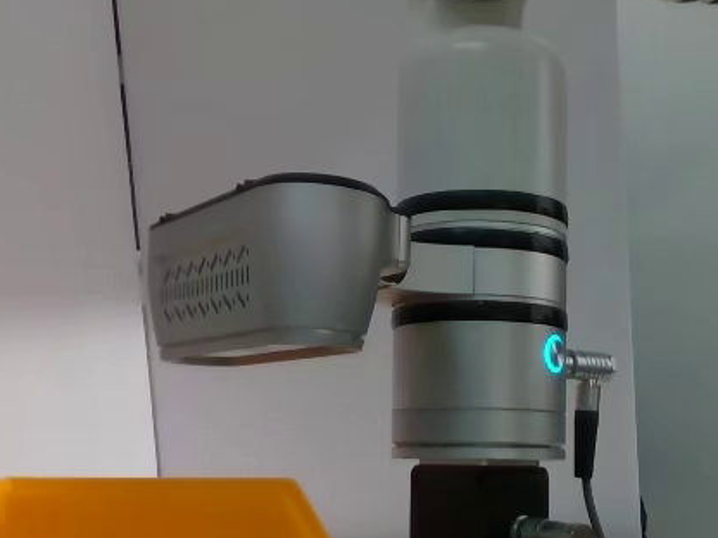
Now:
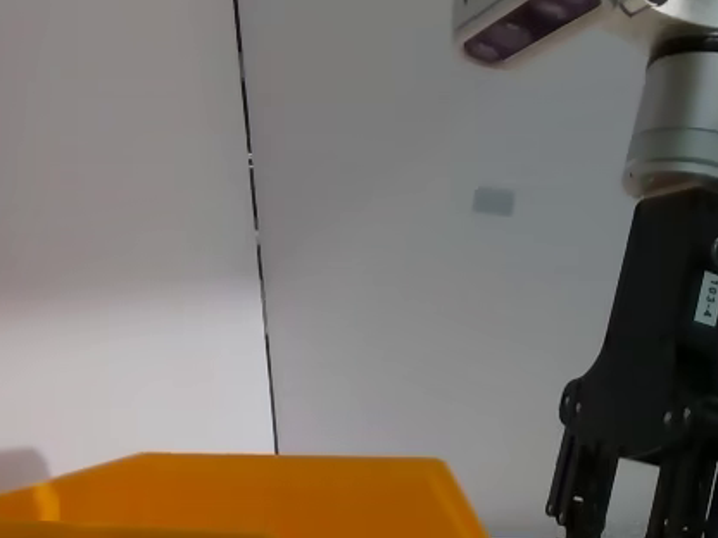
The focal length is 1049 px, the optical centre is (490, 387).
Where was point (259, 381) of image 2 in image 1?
[140, 404]
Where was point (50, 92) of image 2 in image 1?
out of view
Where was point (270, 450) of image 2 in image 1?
[151, 472]
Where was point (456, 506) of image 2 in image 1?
[306, 523]
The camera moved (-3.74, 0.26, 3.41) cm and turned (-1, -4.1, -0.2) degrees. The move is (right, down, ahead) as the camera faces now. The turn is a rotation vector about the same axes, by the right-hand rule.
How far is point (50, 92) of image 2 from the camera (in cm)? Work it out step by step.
Match in image 1: out of view, so can't triangulate
Estimated depth: about 62.4 cm
